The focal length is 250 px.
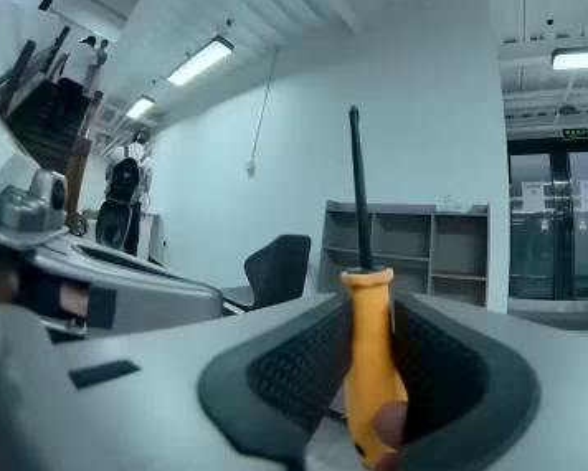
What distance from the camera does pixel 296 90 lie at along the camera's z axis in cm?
189.8

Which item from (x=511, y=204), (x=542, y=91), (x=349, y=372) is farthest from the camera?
(x=511, y=204)

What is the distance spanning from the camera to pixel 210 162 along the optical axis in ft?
9.089

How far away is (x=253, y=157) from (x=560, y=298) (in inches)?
166.24

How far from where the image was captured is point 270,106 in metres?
2.120

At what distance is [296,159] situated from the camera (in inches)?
71.54

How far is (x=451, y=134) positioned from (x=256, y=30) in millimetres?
2136

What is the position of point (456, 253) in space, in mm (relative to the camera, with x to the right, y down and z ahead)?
(752, 120, 1026)

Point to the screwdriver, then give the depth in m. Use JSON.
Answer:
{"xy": [369, 362], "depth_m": 0.110}

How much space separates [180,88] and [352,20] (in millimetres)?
3009

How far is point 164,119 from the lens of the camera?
443.2 cm

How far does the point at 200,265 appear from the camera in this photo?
272.7 cm

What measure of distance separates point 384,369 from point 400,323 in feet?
0.089

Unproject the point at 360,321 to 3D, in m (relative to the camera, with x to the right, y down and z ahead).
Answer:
(0.028, 0.040, 0.111)

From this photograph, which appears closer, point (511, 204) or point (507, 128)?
point (507, 128)

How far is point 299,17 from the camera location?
1717 millimetres

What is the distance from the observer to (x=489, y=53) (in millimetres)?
834

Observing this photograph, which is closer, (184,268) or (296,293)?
(296,293)
